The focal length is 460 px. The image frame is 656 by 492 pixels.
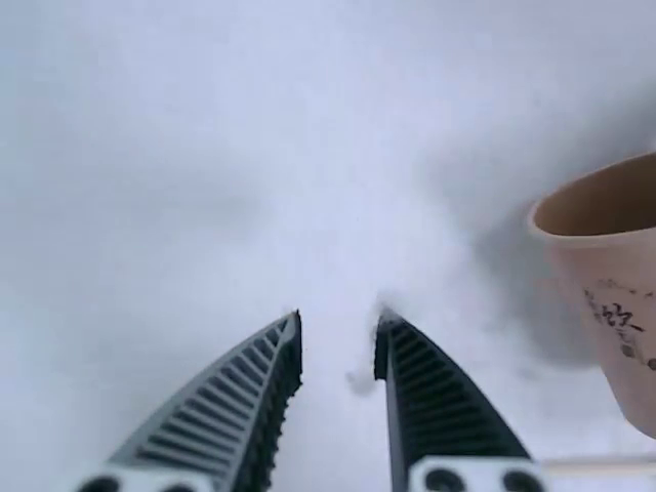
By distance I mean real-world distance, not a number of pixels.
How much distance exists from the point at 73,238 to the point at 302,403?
0.137 m

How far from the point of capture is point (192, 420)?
89mm

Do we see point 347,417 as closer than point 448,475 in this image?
No

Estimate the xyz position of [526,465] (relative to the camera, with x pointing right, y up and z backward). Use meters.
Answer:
(0.033, -0.036, -0.077)

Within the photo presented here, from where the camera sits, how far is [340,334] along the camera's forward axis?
213mm

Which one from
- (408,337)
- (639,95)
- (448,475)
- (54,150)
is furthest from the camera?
(54,150)

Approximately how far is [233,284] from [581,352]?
0.511 feet

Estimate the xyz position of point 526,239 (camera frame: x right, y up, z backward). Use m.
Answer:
(0.082, 0.003, -0.191)

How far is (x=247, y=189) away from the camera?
206mm

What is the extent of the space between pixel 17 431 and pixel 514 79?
30.6cm

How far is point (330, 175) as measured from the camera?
7.81 inches

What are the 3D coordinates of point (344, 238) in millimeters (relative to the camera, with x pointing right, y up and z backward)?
(8, 4, -203)

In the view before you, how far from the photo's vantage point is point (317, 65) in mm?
189

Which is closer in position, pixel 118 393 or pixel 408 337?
pixel 408 337

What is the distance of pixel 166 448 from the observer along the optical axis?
0.274ft

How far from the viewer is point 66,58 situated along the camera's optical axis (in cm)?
20.6

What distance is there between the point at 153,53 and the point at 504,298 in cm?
18.3

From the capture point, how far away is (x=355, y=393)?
0.716ft

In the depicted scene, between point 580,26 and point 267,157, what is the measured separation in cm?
13.1

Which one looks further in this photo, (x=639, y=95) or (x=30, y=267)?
(x=30, y=267)

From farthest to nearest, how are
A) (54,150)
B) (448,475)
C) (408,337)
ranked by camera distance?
(54,150) > (408,337) > (448,475)

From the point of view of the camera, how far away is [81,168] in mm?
217

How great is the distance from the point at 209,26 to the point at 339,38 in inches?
2.16
